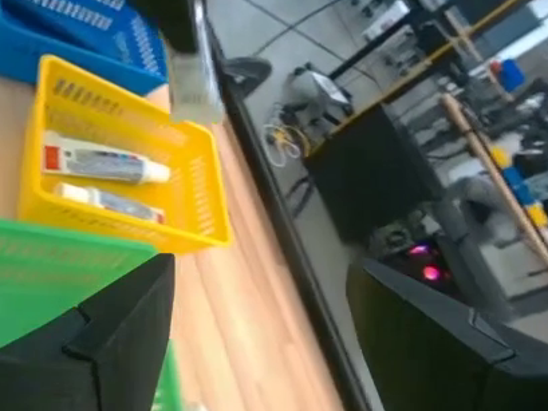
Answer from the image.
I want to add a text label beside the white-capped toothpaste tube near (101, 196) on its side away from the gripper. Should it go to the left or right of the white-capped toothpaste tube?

left

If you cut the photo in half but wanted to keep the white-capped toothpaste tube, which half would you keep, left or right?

left

